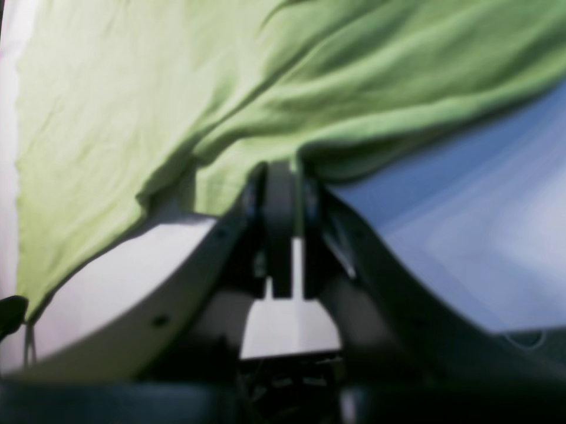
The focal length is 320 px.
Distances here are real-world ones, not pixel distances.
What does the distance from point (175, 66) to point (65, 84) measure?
0.721 feet

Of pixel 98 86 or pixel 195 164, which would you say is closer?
pixel 195 164

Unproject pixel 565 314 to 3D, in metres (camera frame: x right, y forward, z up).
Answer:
(0.075, 0.082, -0.027)

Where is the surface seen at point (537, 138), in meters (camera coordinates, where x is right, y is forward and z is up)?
(0.072, 0.089, 0.021)

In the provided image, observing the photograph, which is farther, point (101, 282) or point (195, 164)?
point (101, 282)

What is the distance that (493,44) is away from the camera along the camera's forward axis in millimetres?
89

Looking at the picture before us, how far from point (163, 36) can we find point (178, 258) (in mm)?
148

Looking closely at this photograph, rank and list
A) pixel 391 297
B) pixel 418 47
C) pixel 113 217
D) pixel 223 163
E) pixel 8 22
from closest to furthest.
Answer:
pixel 391 297 → pixel 418 47 → pixel 223 163 → pixel 113 217 → pixel 8 22

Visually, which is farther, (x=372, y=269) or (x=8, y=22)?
(x=8, y=22)

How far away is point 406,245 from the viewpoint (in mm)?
111

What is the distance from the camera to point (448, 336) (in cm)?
5.4

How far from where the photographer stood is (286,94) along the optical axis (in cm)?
12.9

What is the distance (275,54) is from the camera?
0.428ft

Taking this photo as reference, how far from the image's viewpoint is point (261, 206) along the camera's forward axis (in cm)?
9.7

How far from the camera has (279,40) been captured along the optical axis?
5.05 inches

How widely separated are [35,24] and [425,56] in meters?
0.566

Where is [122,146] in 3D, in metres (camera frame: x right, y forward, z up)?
(-0.123, 0.251, 0.051)

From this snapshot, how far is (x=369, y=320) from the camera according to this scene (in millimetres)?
66

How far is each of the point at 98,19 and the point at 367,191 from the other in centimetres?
31.4

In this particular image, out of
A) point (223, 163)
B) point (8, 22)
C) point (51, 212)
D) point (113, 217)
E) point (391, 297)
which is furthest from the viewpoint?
point (8, 22)

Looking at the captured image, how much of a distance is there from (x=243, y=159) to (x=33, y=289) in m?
0.387

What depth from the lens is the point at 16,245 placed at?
0.479 meters
